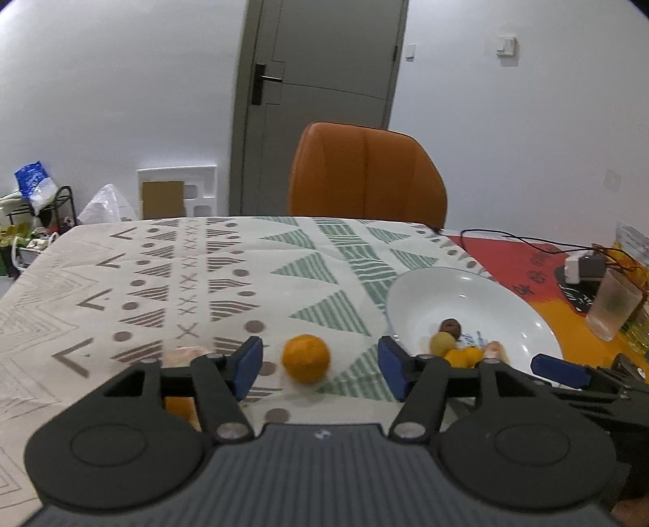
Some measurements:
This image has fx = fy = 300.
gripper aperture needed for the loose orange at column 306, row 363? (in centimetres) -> 3.9
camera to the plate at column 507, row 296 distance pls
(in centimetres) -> 32.6
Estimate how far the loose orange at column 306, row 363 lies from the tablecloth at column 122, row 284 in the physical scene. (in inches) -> 9.3
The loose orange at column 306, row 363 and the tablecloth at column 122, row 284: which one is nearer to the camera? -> loose orange
